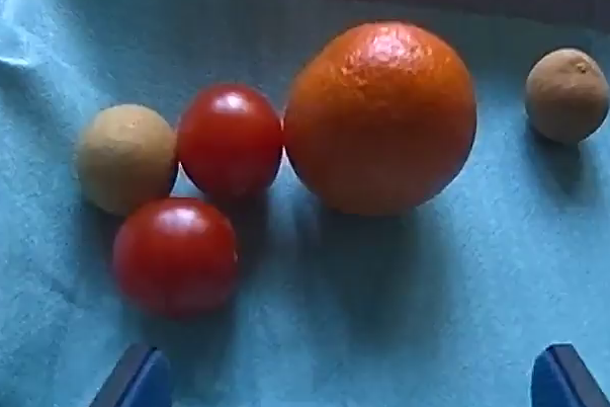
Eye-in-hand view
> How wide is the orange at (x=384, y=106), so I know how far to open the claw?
4.3 centimeters
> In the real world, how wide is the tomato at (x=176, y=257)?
2.8 centimeters
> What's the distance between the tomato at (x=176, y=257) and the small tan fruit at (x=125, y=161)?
2.7 centimeters
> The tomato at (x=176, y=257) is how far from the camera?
12.7 centimeters
